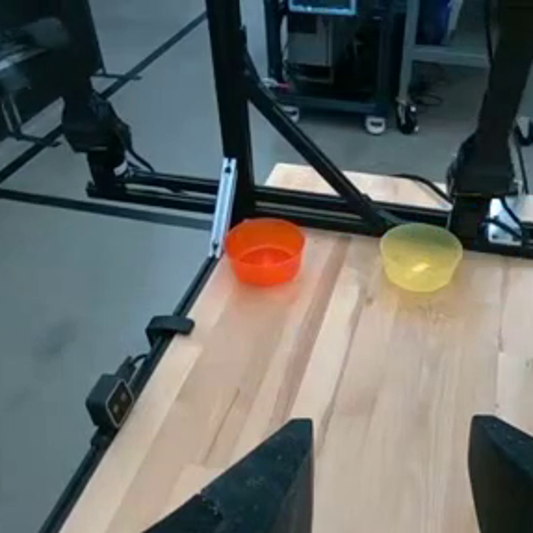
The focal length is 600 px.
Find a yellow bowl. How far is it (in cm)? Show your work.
Location: (422, 247)
Endpoints: (383, 258), (459, 258)
Span in the image = 459 - 383 = 76 px
Physical span ~ 10.8 cm
Distance = focal length * physical span / span in the image = 600 * 10.8 / 76 = 85.3 cm
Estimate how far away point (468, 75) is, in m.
3.355
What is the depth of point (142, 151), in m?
2.714
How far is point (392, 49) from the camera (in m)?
2.731
